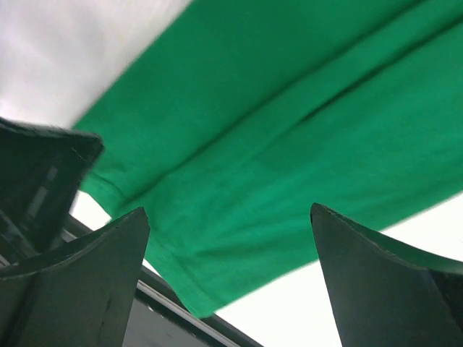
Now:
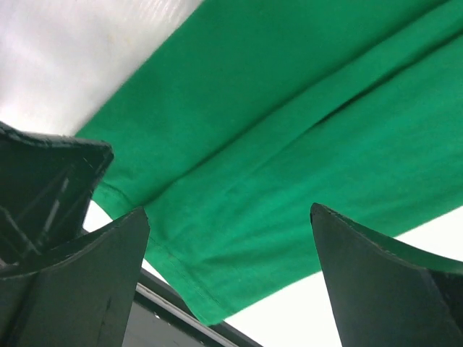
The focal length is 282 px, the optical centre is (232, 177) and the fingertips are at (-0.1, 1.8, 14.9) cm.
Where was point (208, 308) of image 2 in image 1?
[199, 301]
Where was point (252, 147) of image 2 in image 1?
[240, 142]
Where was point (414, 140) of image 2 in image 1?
[398, 136]
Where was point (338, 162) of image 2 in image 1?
[324, 157]
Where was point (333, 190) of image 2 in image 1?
[319, 185]
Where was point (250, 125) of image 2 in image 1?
[238, 120]
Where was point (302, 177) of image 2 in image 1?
[290, 172]
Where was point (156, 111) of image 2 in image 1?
[148, 106]
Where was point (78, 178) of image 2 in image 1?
[66, 167]
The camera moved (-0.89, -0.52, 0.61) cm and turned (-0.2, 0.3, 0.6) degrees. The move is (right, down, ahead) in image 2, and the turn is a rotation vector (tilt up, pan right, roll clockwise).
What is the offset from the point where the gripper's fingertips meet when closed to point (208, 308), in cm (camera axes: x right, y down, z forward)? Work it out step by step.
In image 1: (199, 301)
Lens distortion: small
With the camera's turn undone = (199, 301) rotated by (0.2, -0.3, -0.6) degrees = (199, 300)
Disparity in x = 199 - 208 = -9 px, too small to triangulate
Estimated depth ≈ 26.0 cm
Right of the camera ≈ -2.2 cm
Down from the camera ≈ 12.3 cm
From the fingertips = (right, down, depth) - fingertips = (-2.2, 12.3, 26.0) - (-0.1, 1.8, 14.9) = (-2.1, 10.5, 11.1) cm
Between the fingers? no
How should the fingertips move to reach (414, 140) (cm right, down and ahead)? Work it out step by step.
In image 1: (398, 136)
Lens distortion: small
With the camera's turn undone = (398, 136) rotated by (0.2, -0.3, -0.6) degrees = (396, 133)
Disparity in x = 396 - 414 = -18 px
Pixels from centre = 396 - 232 = 164 px
Depth = (focal length * move right - pixels from centre * move ahead) / disparity = (282 * (-0.89) - 164 * 0.61) / (-18) = (-250.98 - 100.04) / (-18) = -351.02 / (-18) = 19.5 cm
Right of the camera ≈ 12.8 cm
Down from the camera ≈ -2.6 cm
From the fingertips = (right, down, depth) - fingertips = (12.8, -2.6, 19.5) - (-0.1, 1.8, 14.9) = (12.9, -4.4, 4.6) cm
Between the fingers? no
